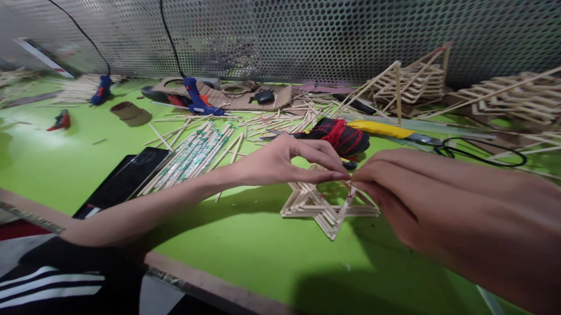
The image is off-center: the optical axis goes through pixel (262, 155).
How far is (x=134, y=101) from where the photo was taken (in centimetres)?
47.9

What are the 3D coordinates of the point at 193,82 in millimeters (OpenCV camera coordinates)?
(-162, -230, 324)

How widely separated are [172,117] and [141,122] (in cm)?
8.3

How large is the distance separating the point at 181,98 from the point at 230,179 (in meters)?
0.381

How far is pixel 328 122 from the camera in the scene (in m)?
0.223

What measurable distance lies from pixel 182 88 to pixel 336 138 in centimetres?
40.4

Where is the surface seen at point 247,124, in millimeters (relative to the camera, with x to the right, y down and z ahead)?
(-35, -106, 349)

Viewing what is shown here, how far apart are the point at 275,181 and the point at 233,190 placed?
13.4 centimetres

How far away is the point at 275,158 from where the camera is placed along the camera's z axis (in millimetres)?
138

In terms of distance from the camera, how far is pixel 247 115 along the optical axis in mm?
378

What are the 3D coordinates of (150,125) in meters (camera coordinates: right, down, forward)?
(-0.311, -0.113, 0.385)

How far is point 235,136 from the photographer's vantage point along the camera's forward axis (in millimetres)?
320

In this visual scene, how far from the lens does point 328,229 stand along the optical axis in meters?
0.178

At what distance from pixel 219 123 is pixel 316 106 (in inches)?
10.44

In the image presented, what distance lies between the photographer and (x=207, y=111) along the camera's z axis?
36.8cm

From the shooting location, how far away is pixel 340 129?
21.8 cm

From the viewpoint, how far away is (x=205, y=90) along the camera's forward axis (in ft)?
1.315
